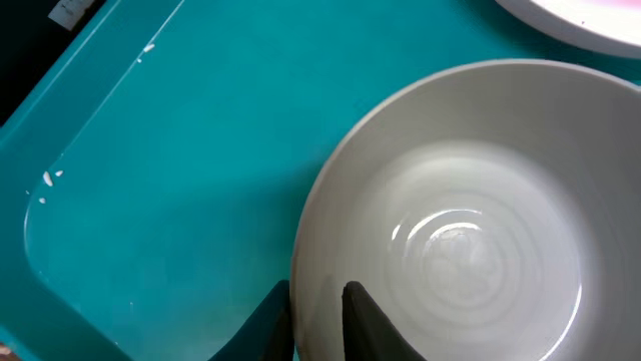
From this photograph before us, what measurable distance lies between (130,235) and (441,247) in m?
0.124

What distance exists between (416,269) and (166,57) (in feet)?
0.452

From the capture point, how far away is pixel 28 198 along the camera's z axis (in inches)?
5.43

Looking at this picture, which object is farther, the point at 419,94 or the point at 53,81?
the point at 53,81

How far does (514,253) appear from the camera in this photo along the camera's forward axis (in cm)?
11.4

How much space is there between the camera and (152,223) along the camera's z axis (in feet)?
0.445

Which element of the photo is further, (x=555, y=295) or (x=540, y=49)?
(x=540, y=49)

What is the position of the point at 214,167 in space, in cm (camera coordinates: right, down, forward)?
(-4.4, -0.5, 13.8)

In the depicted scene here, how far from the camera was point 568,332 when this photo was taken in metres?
0.112

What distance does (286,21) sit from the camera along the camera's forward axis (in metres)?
0.145

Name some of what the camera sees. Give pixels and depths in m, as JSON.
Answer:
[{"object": "teal tray", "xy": [180, 150], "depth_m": 0.139}, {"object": "white bowl", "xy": [471, 231], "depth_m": 0.115}]

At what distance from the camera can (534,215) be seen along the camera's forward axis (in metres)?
0.114

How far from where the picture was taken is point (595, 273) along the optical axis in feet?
0.363

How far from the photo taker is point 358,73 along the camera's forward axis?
140 mm

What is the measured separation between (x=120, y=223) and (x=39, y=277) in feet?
0.130

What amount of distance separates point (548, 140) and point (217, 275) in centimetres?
13.0

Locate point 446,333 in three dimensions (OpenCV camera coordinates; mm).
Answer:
(45, 54, 112)
